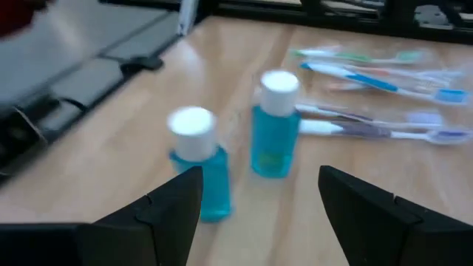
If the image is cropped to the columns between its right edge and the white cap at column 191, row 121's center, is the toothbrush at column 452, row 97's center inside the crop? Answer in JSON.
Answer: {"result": "yes"}
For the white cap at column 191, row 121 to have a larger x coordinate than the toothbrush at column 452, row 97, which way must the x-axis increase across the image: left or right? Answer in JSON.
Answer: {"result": "left"}
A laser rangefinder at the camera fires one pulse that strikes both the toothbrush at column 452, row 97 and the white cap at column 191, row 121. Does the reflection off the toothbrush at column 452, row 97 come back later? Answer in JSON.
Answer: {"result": "yes"}
